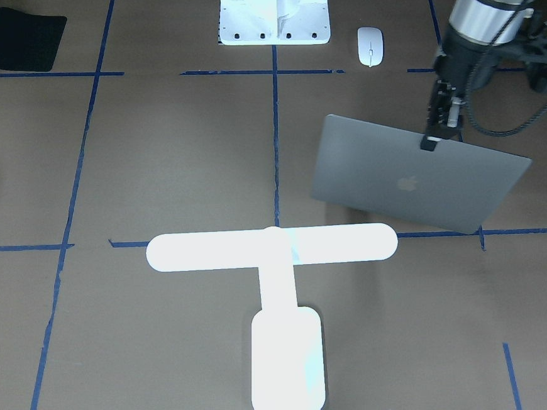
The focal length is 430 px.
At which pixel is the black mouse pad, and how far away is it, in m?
(17, 40), 0.998 m
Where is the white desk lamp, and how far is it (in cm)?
(287, 368), 42.5 cm
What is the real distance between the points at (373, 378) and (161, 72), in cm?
77.4
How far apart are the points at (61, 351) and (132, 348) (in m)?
0.119
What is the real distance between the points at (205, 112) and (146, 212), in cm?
25.1
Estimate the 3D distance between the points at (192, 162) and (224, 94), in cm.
18.4
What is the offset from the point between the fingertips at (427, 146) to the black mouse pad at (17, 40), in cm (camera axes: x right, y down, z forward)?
-84.2, -27.7, 35.7
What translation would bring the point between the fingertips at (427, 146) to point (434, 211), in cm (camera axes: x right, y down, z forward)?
4.2, 10.1, 10.4
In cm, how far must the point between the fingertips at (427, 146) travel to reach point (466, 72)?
15.4
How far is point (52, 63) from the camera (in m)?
0.977
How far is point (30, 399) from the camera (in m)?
0.706
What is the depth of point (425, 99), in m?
0.985
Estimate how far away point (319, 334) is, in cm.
75.5
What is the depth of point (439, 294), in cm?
80.7
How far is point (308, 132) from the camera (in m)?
0.928
